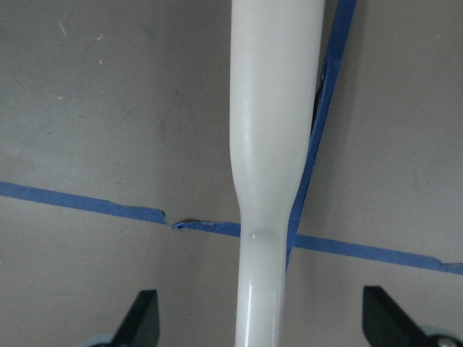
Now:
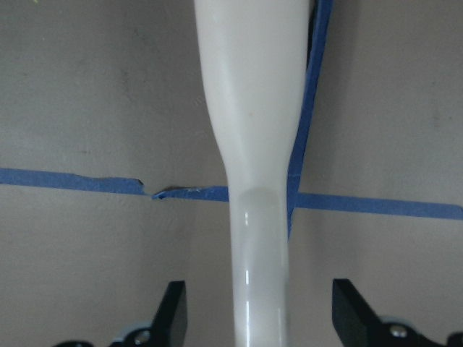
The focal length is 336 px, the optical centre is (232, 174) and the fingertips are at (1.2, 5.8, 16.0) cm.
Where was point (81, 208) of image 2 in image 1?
[109, 230]
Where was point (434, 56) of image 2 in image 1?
[415, 131]
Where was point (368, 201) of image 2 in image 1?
[356, 247]
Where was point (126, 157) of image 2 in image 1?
[154, 190]
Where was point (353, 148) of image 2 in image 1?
[345, 201]
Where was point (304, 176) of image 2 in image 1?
[303, 221]
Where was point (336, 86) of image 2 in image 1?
[333, 149]
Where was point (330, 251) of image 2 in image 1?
[320, 287]
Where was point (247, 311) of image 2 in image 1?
[247, 336]
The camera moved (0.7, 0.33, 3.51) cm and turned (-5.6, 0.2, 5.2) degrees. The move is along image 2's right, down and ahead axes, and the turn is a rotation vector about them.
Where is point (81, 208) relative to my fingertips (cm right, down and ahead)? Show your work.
In image 1: (109, 230)
Lens distortion: small
Without the rotation = (109, 230) rotated by (5.6, -0.2, -5.2) degrees = (113, 208)
Parallax in x = 113 - 81 = 32 px
Pixels from centre = 113 - 232 = -119 px
Depth = (focal length × move right - pixels from centre × move ahead) / parallax = (336 × 0.7 - (-119) × 3.51) / 32 = (235.2 - (-417.69)) / 32 = 652.89 / 32 = 20.4 cm
Right of the camera = (x - centre x) × depth / focal length = (81 - 232) × 20.4 / 336 = -9.2 cm
Down from the camera = (y - centre y) × depth / focal length = (208 - 174) × 20.4 / 336 = 2.1 cm
From the fingertips = (right, down, depth) - fingertips = (-9.2, 2.1, 20.4) - (1.2, 5.8, 16.0) = (-10.4, -3.7, 4.4) cm
Between the fingers? no
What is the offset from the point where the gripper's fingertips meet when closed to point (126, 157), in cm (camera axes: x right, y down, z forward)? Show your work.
In image 1: (154, 190)
Lens distortion: small
Without the rotation = (154, 190) rotated by (5.6, -0.2, -5.2) degrees = (153, 164)
Parallax in x = 153 - 126 = 27 px
Pixels from centre = 153 - 232 = -79 px
Depth = (focal length × move right - pixels from centre × move ahead) / parallax = (336 × 0.7 - (-79) × 3.51) / 27 = (235.2 - (-277.29)) / 27 = 512.49 / 27 = 19.0 cm
Right of the camera = (x - centre x) × depth / focal length = (126 - 232) × 19.0 / 336 = -6.0 cm
Down from the camera = (y - centre y) × depth / focal length = (157 - 174) × 19.0 / 336 = -1.0 cm
From the fingertips = (right, down, depth) - fingertips = (-6.0, -1.0, 19.0) - (1.2, 5.8, 16.0) = (-7.2, -6.8, 3.0) cm
Between the fingers? no
